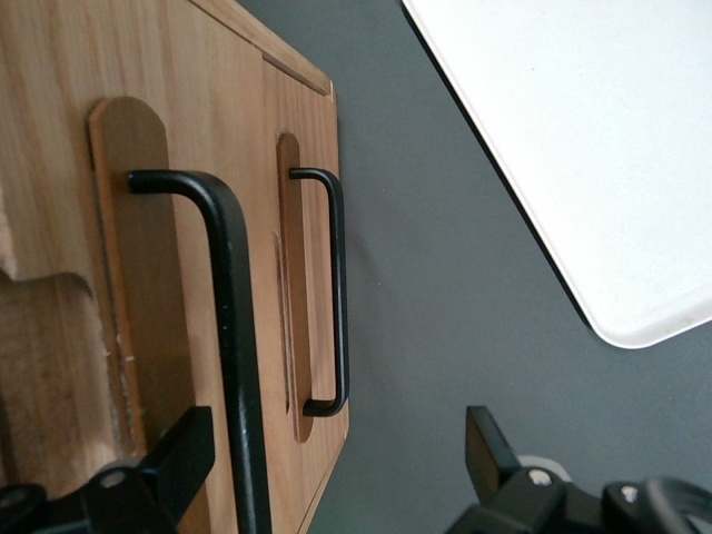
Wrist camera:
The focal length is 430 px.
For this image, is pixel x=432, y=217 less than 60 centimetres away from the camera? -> yes
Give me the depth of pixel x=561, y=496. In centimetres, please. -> about 9.0 centimetres
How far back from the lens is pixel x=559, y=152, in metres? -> about 0.354 metres
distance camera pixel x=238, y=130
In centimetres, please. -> about 20.6 centimetres
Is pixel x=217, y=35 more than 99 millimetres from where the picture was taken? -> yes
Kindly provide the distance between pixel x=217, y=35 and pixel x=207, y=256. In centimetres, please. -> about 9.9 centimetres
